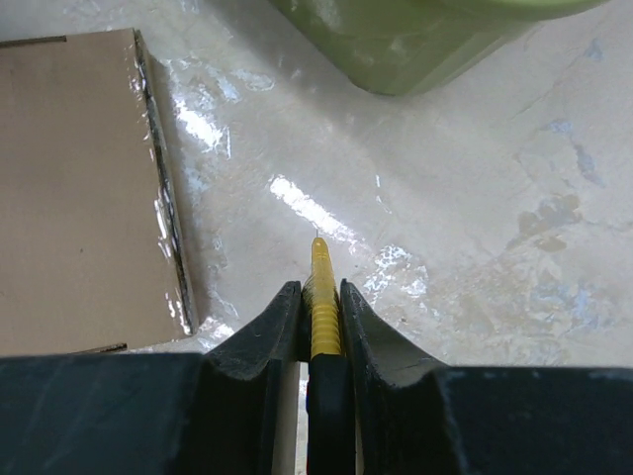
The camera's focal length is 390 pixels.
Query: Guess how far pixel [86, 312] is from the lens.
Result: 24.2 cm
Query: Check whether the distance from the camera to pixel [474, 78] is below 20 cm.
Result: nope
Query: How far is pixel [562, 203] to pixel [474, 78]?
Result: 12.5 cm
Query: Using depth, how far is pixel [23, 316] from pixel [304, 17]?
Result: 25.7 cm
